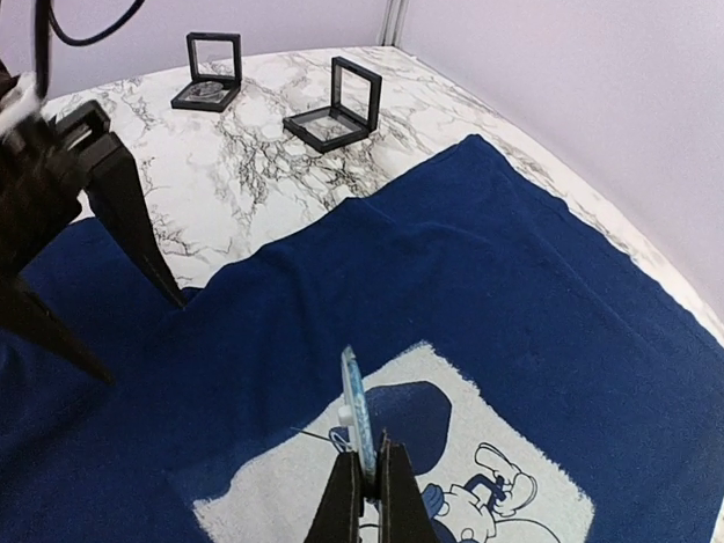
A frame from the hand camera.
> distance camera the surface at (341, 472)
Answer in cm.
7.8 cm
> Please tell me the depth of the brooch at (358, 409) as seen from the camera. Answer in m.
0.091 m
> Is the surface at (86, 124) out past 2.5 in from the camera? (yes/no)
yes
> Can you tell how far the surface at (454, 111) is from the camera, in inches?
20.4 in
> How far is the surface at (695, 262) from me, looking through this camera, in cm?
37.6 cm
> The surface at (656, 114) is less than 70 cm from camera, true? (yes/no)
yes
